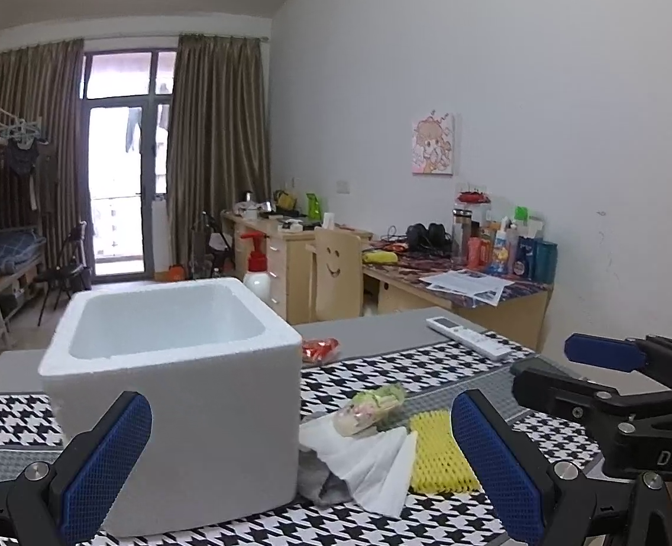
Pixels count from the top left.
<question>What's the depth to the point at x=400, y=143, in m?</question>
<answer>~1.942 metres</answer>
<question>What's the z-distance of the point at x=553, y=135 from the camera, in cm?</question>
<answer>~111.6 centimetres</answer>
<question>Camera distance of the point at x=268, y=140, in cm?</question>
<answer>~386.8 centimetres</answer>
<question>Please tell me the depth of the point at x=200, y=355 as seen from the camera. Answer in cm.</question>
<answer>~20.4 centimetres</answer>
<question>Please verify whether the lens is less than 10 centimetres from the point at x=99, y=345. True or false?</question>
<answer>false</answer>
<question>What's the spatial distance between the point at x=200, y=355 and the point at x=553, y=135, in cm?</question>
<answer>~140.3 centimetres</answer>
